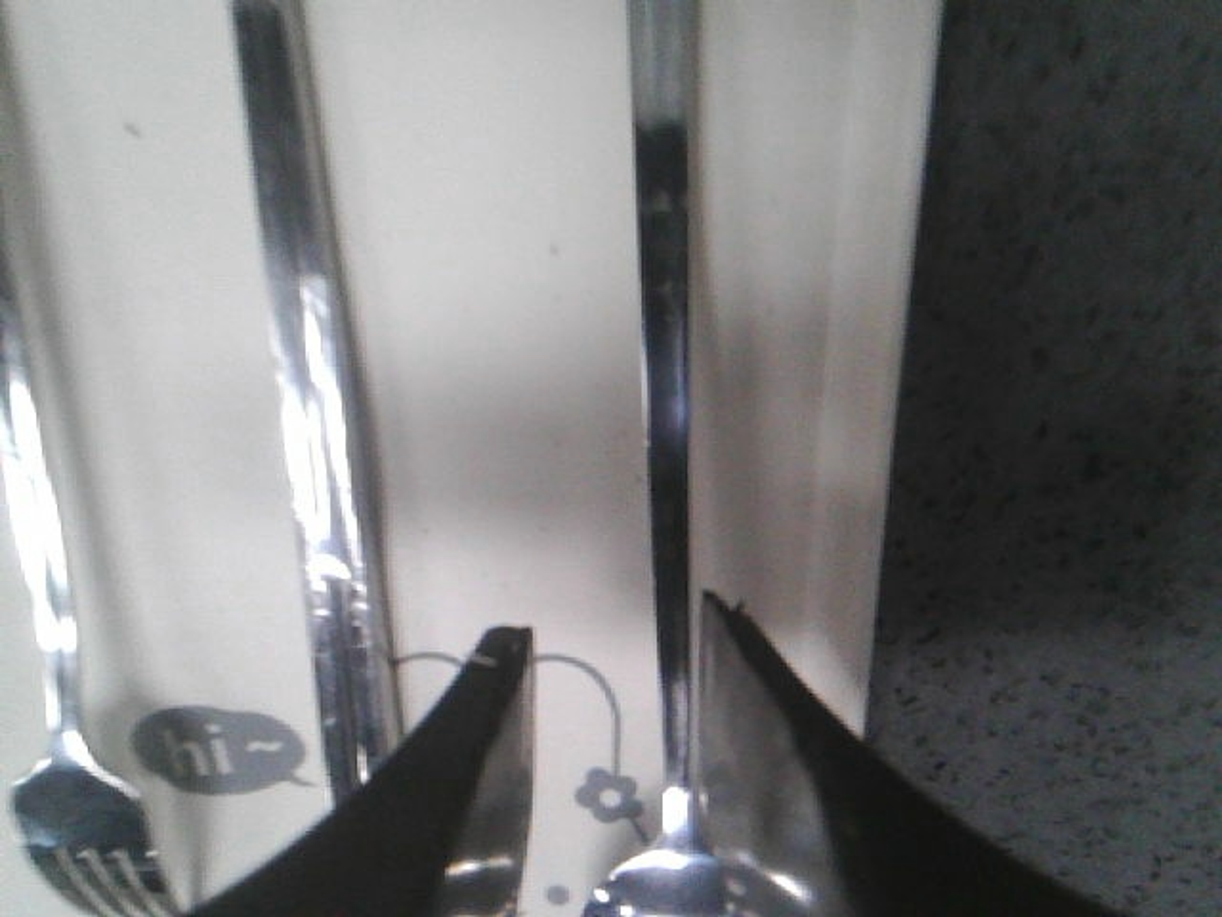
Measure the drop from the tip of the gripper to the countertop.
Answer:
about 1.7 inches
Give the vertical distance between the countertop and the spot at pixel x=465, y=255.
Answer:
about 0.0 inches
